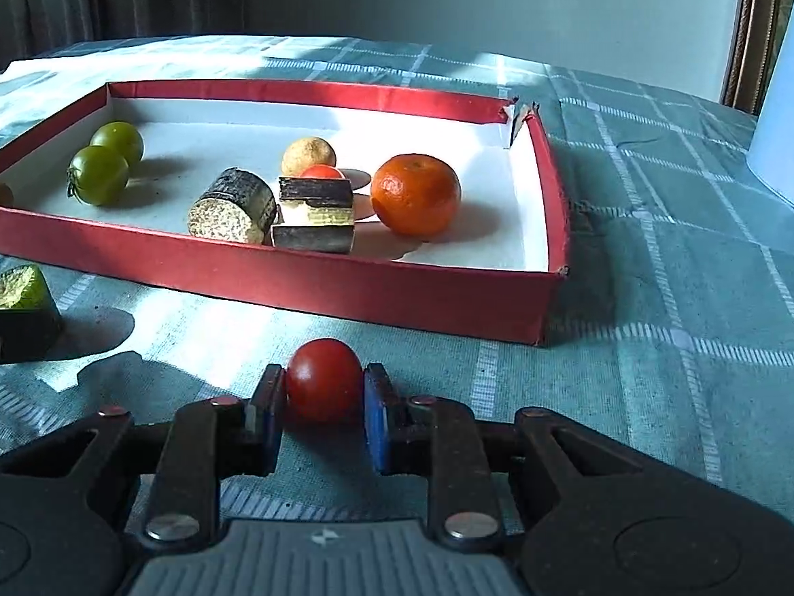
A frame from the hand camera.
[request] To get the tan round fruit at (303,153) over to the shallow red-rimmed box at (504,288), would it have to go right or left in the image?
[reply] right
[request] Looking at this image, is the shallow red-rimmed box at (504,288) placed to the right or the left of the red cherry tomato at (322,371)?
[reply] right
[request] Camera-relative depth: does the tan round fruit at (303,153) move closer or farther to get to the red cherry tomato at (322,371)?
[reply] closer
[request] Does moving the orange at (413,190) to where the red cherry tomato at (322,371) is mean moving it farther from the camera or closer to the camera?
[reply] closer
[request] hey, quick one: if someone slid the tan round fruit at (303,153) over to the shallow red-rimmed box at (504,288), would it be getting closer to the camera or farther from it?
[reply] closer
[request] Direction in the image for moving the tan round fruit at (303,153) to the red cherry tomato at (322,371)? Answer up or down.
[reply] down
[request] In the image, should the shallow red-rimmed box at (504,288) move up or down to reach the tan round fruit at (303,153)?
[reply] up
